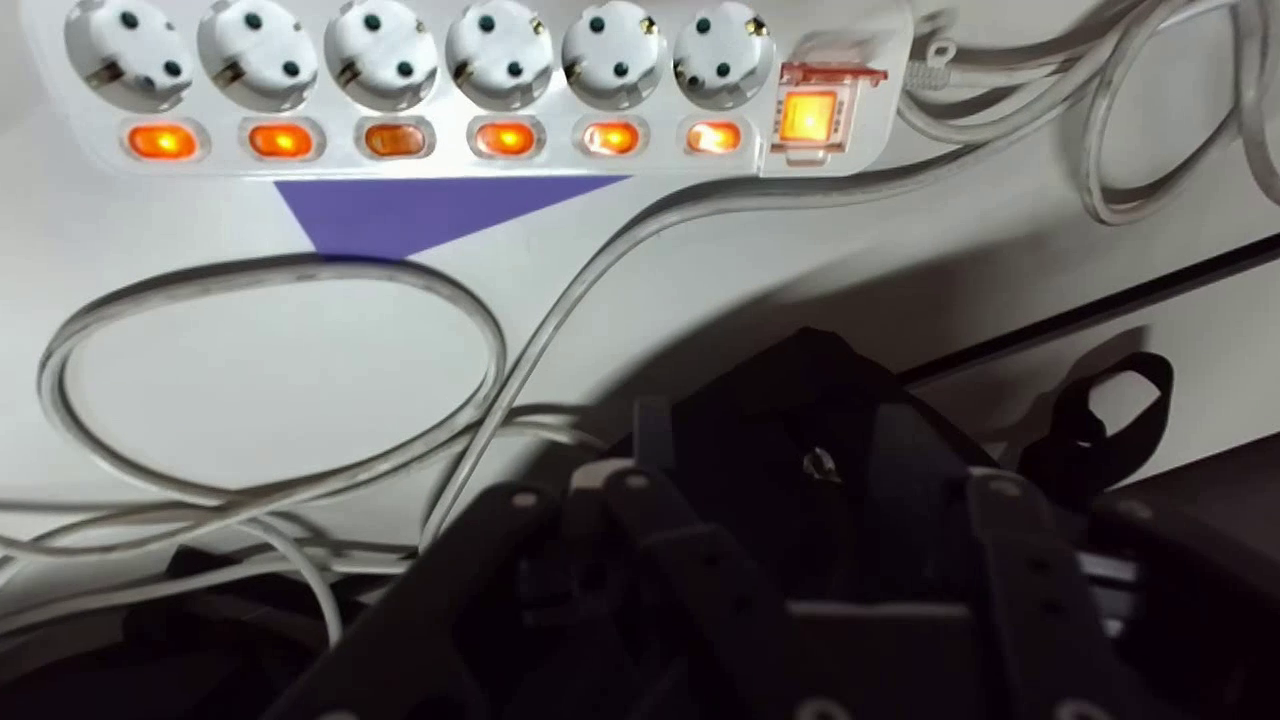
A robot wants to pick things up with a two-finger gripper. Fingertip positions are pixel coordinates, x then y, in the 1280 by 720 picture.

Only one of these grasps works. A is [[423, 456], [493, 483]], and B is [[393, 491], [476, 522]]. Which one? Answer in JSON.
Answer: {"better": "A", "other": "off_balance"}

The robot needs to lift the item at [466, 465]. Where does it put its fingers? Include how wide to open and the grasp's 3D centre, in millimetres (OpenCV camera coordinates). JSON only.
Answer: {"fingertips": [[453, 428], [507, 449]], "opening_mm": 33, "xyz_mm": [-92, 43, 414]}

